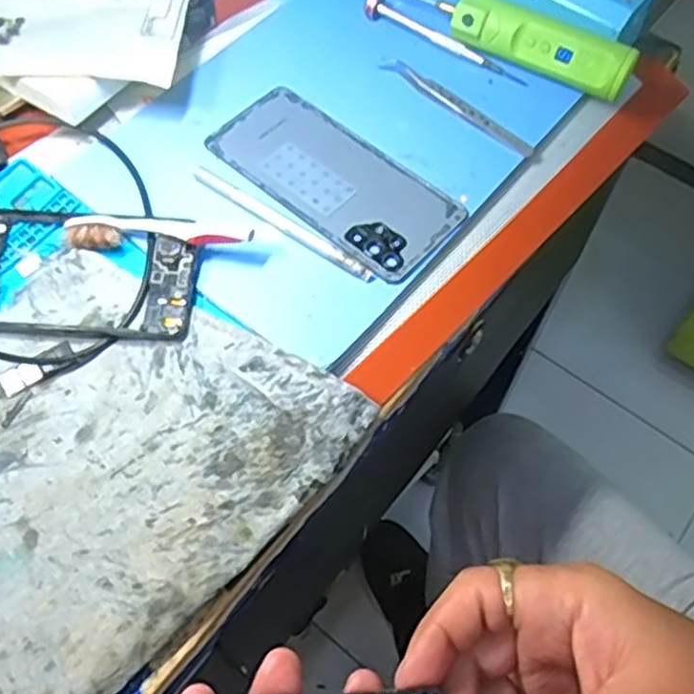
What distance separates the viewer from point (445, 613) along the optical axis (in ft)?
0.876

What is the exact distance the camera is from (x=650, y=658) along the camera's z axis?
0.241 m

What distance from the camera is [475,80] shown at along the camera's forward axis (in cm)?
47.9

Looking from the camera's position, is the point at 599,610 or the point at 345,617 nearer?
the point at 599,610

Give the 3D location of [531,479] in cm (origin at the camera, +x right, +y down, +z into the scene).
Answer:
(15.1, 10.9, 59.9)

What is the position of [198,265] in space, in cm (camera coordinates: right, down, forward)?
(-8.1, -4.4, 39.8)

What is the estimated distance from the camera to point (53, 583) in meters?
0.322

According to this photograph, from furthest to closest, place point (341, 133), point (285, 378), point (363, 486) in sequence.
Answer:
point (363, 486), point (341, 133), point (285, 378)

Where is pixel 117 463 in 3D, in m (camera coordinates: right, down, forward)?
(-0.110, 0.056, 0.352)

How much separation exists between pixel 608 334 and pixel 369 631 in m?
0.734

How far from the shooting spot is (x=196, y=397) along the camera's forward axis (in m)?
0.367

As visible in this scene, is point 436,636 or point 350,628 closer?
point 436,636

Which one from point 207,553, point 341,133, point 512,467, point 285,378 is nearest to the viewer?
point 207,553

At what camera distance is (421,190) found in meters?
0.435

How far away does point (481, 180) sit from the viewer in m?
0.440

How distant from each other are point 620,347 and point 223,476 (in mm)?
1223

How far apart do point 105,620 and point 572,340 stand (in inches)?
47.19

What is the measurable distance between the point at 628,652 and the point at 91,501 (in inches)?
9.30

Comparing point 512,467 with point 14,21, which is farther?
point 512,467

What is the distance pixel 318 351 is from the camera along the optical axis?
0.380 meters

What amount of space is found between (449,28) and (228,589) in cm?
38.1

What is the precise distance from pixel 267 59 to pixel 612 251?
115.5 cm

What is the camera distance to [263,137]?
0.452m
